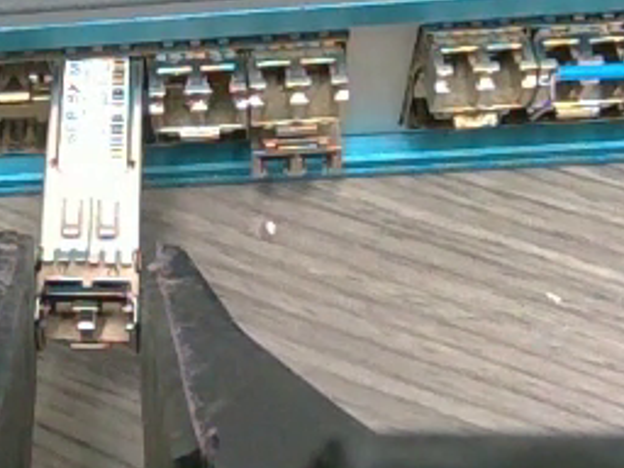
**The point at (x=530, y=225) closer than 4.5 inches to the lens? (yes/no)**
no

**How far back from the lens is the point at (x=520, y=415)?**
6.4 inches

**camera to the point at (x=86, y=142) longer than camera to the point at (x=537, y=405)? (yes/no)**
no

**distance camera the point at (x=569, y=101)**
6.2 inches

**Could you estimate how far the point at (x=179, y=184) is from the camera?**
6.9 inches

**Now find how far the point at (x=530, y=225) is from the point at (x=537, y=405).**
1.2 inches

